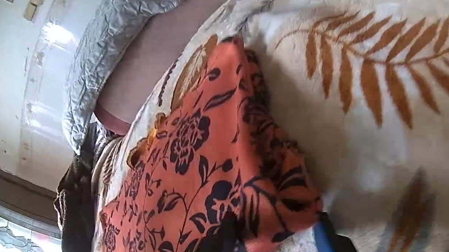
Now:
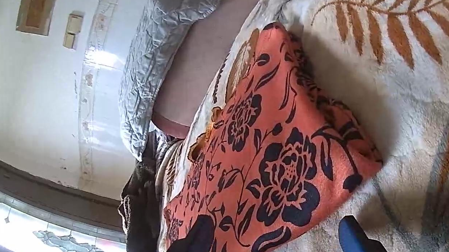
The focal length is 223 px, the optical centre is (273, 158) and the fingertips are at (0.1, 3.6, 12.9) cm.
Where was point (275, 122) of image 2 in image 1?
[226, 156]
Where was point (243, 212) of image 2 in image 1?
[185, 242]
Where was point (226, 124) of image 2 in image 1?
[169, 137]
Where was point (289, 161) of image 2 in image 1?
[236, 204]
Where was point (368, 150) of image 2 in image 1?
[310, 200]
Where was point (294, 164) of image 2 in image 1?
[239, 208]
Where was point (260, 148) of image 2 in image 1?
[207, 181]
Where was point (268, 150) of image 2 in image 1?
[217, 187]
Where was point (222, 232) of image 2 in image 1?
out of view
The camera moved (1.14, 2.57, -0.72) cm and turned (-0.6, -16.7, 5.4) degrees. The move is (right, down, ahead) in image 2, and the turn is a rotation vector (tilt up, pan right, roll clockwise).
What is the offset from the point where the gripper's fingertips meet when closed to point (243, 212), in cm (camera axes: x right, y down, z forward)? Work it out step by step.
Same point in image 1: (185, 242)
Lens distortion: too large to triangulate
Depth by eye ≈ 19.1 cm
Right of the camera ≈ -2.7 cm
Down from the camera ≈ 4.8 cm
Offset = (right, down, depth) - fingertips = (-2.7, 4.8, 19.1) - (0.1, 3.6, 12.9) = (-2.8, 1.2, 6.2) cm
Between the fingers? no
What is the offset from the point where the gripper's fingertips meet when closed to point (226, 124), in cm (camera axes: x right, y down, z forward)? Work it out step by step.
Same point in image 1: (169, 137)
Lens distortion: small
Corrected for the turn = (169, 137) rotated by (0.6, 16.7, -5.4) degrees = (239, 143)
Shift in y = 143 - 124 = 19 px
Pixels from centre = 143 - 158 = -15 px
Depth = (focal length · move down - pixels from centre · move ahead) / shift = (223 · 2.57 - (-15) · (-0.72)) / 19 = (573.11 - 10.8) / 19 = 562.31 / 19 = 29.6 cm
Right of the camera ≈ -6.5 cm
Down from the camera ≈ -4.7 cm
Offset = (right, down, depth) - fingertips = (-6.5, -4.7, 29.6) - (0.1, 3.6, 12.9) = (-6.6, -8.3, 16.7) cm
Between the fingers? no
